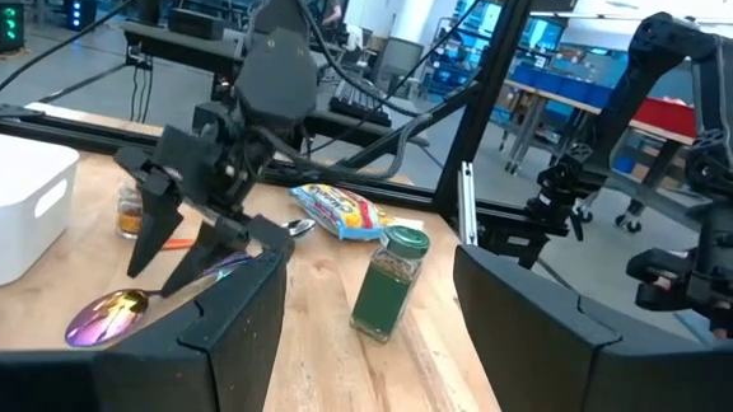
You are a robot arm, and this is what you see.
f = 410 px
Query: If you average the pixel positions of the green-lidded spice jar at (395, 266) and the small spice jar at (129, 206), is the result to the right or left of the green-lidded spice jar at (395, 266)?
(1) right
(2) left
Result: (2)
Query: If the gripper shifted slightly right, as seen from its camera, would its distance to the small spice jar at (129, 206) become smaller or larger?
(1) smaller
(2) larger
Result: (2)
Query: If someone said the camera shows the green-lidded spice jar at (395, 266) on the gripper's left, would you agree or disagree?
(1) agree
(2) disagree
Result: (2)
